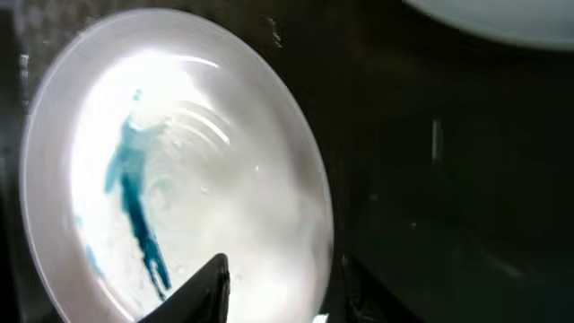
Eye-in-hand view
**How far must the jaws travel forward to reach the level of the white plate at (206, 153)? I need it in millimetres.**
58

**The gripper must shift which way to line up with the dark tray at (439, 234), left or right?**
right

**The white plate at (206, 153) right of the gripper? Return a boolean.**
False

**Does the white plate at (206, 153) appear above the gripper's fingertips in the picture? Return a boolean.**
True

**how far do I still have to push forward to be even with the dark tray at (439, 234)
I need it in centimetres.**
2.0

